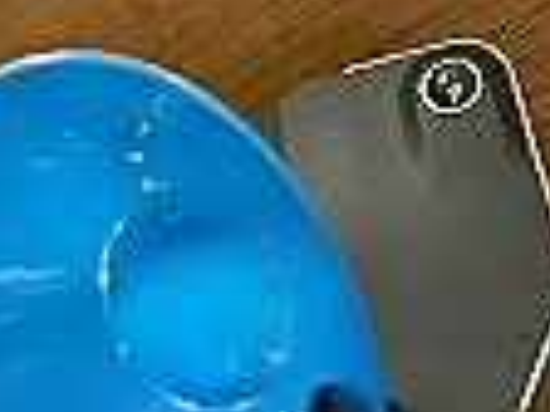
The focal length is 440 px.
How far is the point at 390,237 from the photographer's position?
41.9cm

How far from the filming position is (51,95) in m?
0.140

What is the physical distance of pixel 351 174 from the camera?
448 millimetres

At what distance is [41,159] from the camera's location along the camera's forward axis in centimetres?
16.2

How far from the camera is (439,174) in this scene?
1.355 feet

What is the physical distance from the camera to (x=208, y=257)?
170 mm

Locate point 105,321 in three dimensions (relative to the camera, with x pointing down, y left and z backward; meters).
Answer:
(0.049, 0.071, -0.186)

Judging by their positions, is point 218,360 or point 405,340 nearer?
point 218,360

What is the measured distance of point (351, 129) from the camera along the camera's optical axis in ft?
1.508

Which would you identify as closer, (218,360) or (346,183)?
(218,360)

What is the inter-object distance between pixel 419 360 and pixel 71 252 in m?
0.315

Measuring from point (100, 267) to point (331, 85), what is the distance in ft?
1.191

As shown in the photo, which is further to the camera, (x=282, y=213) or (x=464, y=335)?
(x=464, y=335)

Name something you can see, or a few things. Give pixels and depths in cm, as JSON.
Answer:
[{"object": "blue bowl", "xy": [120, 257], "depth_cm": 18.6}]

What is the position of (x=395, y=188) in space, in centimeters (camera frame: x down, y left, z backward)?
(-1.7, -11.6, -42.7)

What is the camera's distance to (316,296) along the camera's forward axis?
0.142 metres

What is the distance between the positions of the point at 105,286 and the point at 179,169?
0.065m
